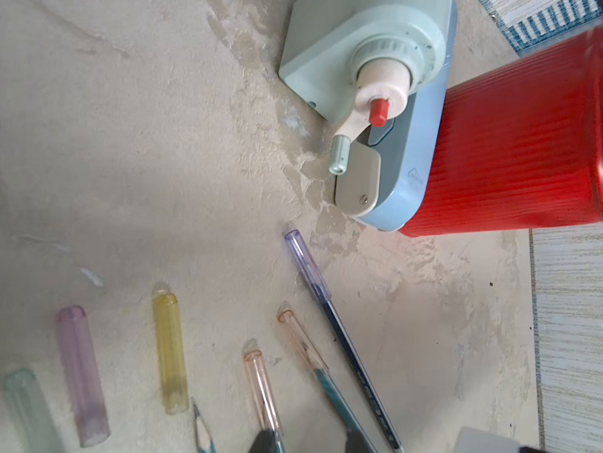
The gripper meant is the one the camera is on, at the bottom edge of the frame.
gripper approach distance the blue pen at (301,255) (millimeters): 117
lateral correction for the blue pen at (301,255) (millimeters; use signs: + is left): 8
